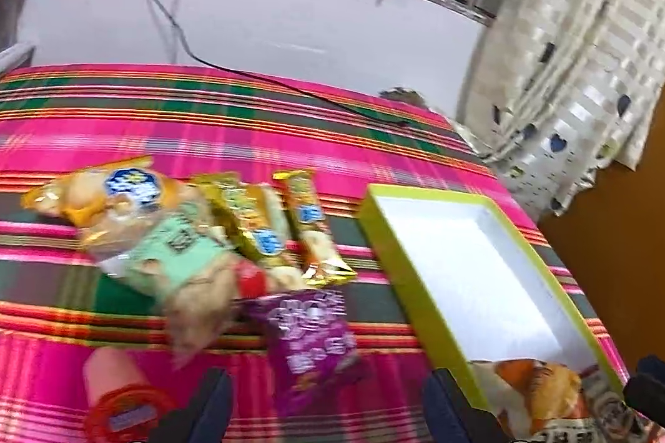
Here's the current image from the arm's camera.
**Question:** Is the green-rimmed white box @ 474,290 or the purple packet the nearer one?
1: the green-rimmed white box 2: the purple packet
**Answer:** 2

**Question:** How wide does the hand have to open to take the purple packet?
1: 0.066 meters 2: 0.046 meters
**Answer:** 2

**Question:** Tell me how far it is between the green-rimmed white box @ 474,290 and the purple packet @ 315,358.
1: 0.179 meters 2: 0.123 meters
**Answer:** 1

